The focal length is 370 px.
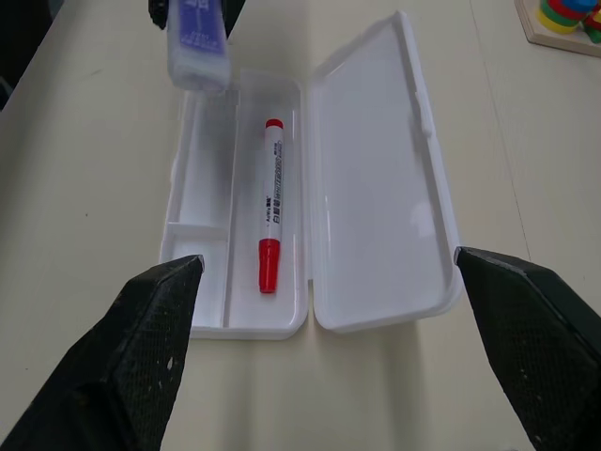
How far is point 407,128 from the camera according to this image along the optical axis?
20.2 centimetres

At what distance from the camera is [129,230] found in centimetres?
23.5

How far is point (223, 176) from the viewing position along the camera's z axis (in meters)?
0.261

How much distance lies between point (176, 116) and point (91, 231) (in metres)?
0.108

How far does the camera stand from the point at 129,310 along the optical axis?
67mm

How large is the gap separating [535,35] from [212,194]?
1.413 feet

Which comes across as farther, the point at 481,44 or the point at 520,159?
the point at 481,44

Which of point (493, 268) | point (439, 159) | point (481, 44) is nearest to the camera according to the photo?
point (493, 268)

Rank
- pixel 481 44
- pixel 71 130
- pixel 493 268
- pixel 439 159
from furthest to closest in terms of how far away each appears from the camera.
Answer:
pixel 481 44
pixel 71 130
pixel 439 159
pixel 493 268

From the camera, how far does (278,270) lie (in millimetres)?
233

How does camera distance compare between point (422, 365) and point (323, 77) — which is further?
point (323, 77)

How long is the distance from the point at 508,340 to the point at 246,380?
0.164m

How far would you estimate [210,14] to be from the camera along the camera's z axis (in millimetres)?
166

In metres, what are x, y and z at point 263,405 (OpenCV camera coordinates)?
(-0.018, 0.101, 0.205)

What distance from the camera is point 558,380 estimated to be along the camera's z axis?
63 millimetres

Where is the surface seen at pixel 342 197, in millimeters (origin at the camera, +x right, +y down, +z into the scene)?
(29, -18, 231)

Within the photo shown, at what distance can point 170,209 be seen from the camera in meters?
0.238

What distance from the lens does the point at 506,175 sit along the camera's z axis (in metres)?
0.327

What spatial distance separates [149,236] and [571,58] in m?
0.511

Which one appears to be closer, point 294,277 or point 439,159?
point 439,159

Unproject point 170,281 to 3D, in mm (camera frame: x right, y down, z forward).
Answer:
(-27, 12, 79)

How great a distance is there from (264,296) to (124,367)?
0.168m
